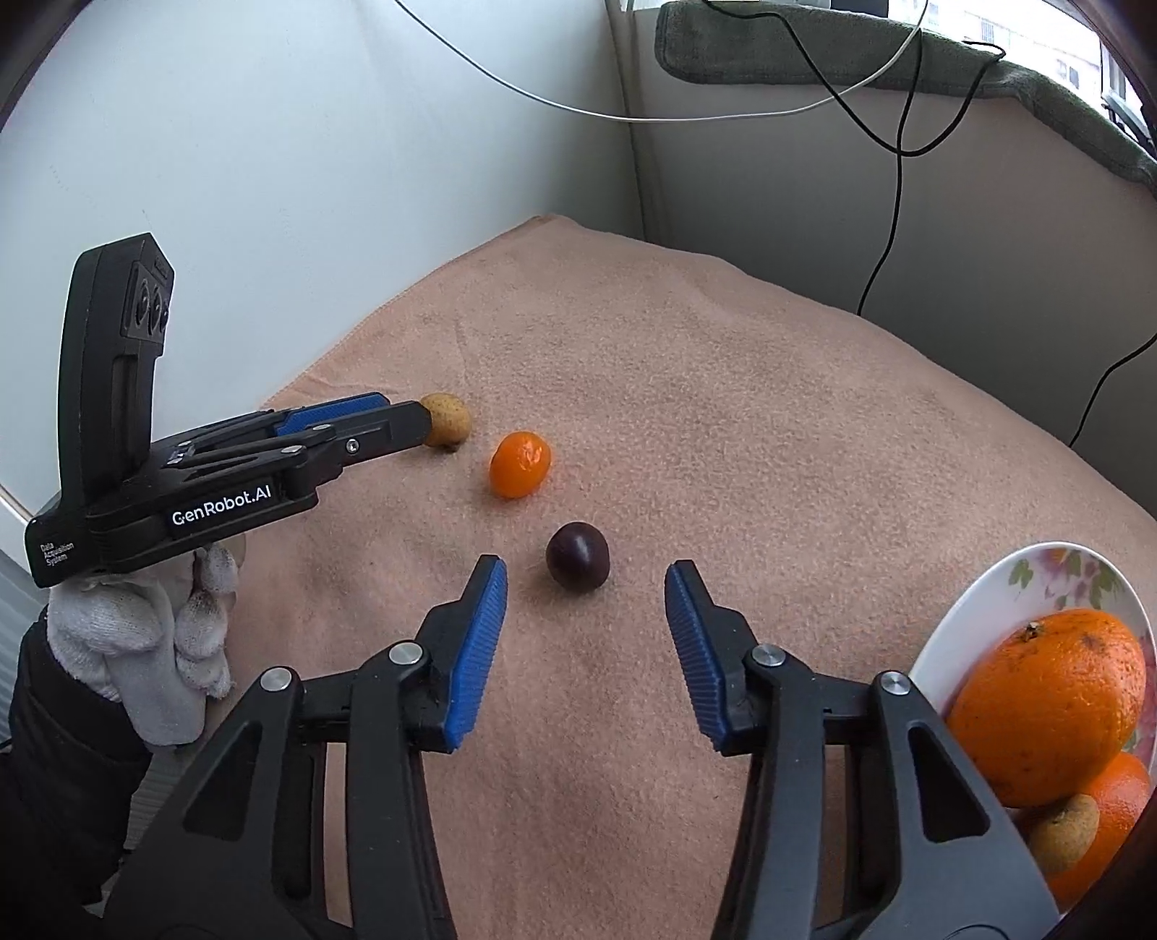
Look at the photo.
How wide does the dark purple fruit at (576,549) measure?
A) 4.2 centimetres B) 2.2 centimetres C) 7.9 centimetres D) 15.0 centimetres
B) 2.2 centimetres
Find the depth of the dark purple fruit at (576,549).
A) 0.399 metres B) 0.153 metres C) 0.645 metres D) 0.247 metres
B) 0.153 metres
